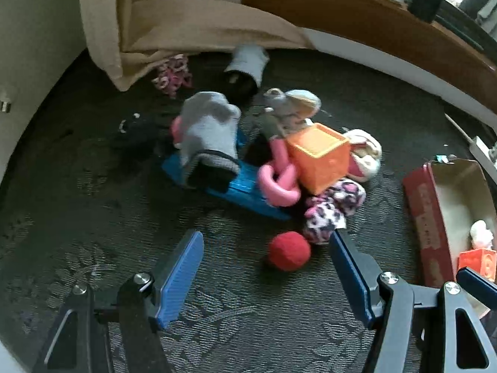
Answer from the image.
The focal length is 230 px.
### If the robot picked up the red box seen at [425, 207], which horizontal direction would it need to carry it to reach the red ball seen at [287, 251]?
left

### Seen from the wrist camera, is moving the grey sock toward the spotted sock ball seen at [332, 207] a move to the right or to the left?
right

### Tell me whether the orange cube seen at [319, 156] is left or right of the red box seen at [425, 207] in the image.
left

